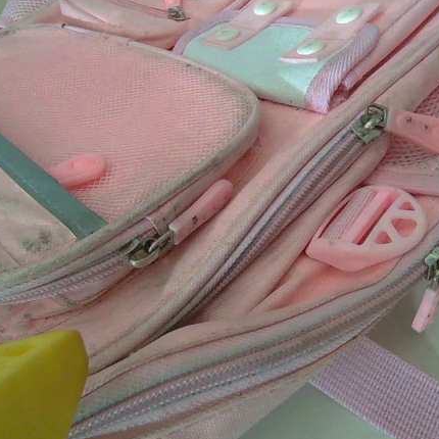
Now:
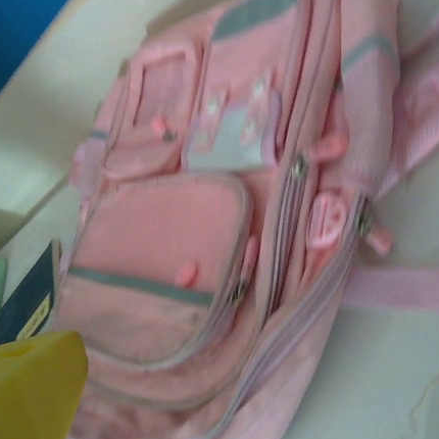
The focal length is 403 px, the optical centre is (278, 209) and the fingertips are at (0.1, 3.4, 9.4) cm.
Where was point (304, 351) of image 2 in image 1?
[206, 429]
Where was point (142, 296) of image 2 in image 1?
out of view
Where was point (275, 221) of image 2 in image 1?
[285, 178]
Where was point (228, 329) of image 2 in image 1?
[87, 299]
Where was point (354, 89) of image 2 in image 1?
out of view
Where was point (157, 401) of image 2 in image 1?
out of view
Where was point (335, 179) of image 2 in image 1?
[413, 177]
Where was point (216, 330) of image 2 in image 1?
[65, 287]
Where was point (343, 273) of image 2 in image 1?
[367, 323]
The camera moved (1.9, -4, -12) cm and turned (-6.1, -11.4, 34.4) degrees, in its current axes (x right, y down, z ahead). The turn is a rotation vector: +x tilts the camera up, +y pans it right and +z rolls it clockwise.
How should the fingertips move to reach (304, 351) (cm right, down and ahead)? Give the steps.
In image 1: (206, 429)
Lens distortion: small
Corrected for the turn = (206, 429) rotated by (6.1, 11.4, -34.4) degrees = (403, 360)
Disparity in x = 403 − 304 = 99 px
Pixels from centre = 403 − 278 = 125 px
Depth = (focal length × move right − pixels from centre × move ahead) / disparity = (403 × 1.9 − 125 × (-12)) / 99 = (765.7 − (-1500)) / 99 = 2265.7 / 99 = 22.9 cm
Right of the camera = (x − centre x) × depth / focal length = (304 − 278) × 22.9 / 403 = 1.5 cm
Down from the camera = (y − centre y) × depth / focal length = (351 − 209) × 22.9 / 403 = 8.1 cm
From the fingertips = (right, down, depth) − fingertips = (1.5, 8.1, 22.9) − (0.1, 3.4, 9.4) = (1.4, 4.7, 13.5) cm
Is that point where the fingertips would close? no
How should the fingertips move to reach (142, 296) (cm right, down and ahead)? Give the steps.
In image 1: out of view, so can't triangulate
Depth by eye ≈ 30.1 cm
Right of the camera ≈ -10.3 cm
Down from the camera ≈ 6.6 cm
From the fingertips = (right, down, depth) − fingertips = (-10.3, 6.6, 30.1) − (0.1, 3.4, 9.4) = (-10.4, 3.2, 20.7) cm
Is that point where the fingertips would close? no
